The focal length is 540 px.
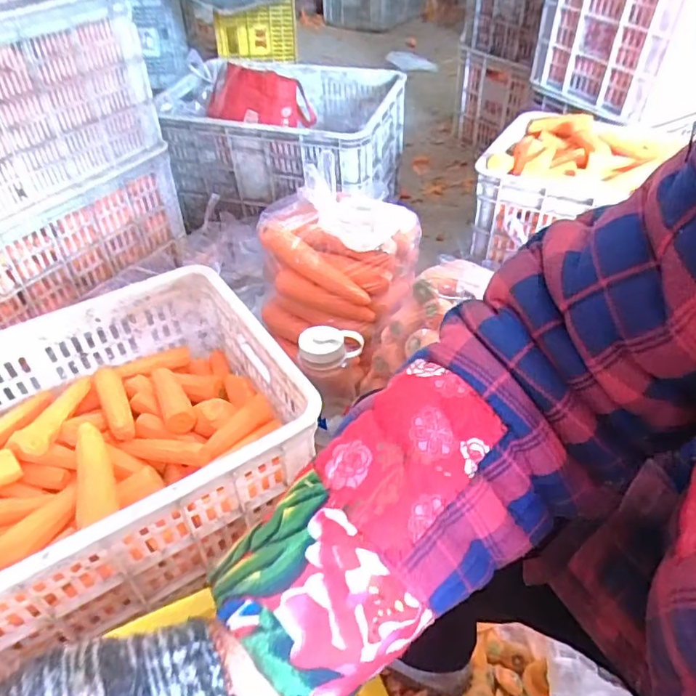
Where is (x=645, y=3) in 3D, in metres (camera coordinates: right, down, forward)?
(0.578, -0.668, 1.059)

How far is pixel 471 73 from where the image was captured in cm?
161.5

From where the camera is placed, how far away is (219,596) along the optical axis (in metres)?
0.21

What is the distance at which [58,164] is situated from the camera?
89.9cm

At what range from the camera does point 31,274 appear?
0.93 metres

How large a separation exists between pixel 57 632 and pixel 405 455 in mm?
545

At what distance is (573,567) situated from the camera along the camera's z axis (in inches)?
13.41

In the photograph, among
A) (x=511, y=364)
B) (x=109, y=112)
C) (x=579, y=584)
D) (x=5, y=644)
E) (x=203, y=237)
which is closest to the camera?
(x=511, y=364)

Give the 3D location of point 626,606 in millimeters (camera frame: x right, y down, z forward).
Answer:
(166, 154, 325)

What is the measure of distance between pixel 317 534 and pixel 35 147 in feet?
2.92

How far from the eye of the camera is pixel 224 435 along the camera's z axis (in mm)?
701

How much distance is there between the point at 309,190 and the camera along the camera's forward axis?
0.88 m

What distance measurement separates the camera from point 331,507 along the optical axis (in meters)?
0.23

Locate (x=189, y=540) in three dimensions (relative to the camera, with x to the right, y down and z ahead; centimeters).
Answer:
(-18.1, 21.9, 62.1)

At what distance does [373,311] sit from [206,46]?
2031 mm

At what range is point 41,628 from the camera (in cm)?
56.1

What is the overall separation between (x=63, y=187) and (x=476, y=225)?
753 mm

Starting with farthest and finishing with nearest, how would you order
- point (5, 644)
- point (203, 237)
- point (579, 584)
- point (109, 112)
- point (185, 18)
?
point (185, 18) → point (203, 237) → point (109, 112) → point (5, 644) → point (579, 584)

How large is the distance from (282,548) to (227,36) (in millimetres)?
2021

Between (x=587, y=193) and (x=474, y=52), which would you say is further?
(x=474, y=52)

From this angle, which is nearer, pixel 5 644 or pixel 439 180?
pixel 5 644

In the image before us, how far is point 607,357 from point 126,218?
101.2cm

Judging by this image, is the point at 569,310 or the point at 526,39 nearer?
the point at 569,310
